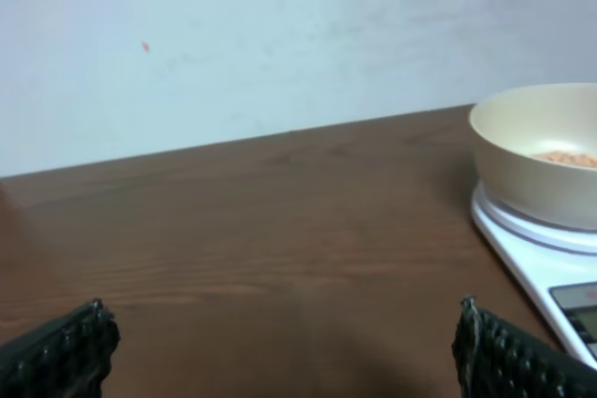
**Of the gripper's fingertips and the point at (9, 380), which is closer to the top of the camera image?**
the gripper's fingertips

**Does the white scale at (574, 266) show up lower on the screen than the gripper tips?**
no

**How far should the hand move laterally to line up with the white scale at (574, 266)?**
right: 20.9 cm

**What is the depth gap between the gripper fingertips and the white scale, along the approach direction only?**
14.1 cm

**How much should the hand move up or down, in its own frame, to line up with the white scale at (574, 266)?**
down: 8.6 cm

